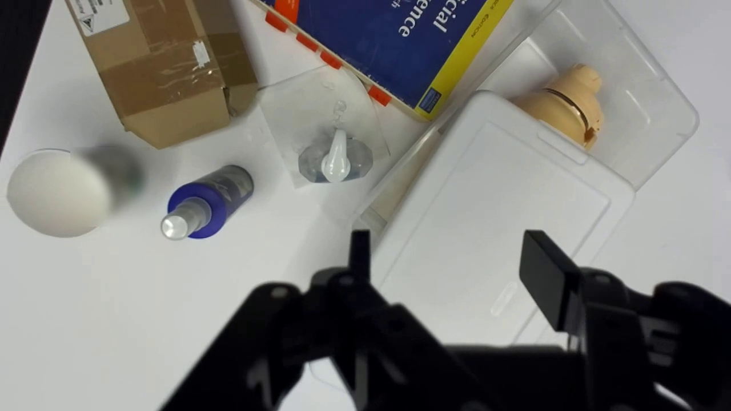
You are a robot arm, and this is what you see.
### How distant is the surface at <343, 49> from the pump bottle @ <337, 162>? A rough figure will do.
Straight line: 17 cm.

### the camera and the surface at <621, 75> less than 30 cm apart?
no

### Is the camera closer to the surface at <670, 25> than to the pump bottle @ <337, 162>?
no

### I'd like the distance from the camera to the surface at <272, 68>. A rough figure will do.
48 cm, roughly.

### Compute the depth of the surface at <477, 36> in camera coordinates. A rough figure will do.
The camera is 46 cm from the surface at <477, 36>.

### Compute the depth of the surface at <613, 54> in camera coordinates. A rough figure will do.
45 cm, roughly.

